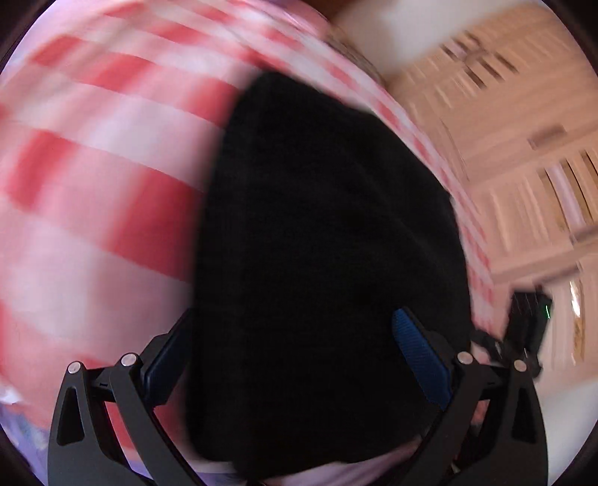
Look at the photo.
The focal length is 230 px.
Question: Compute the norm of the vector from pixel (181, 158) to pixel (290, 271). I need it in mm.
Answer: Best guess: 105 mm.

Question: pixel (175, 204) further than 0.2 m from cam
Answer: no

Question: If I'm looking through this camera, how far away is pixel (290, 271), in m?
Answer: Roughly 0.123 m.

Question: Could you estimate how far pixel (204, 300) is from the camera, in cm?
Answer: I'd estimate 10.8 cm.

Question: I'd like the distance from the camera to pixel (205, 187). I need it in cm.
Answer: Approximately 13.9 cm.

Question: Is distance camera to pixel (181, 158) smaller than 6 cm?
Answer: no

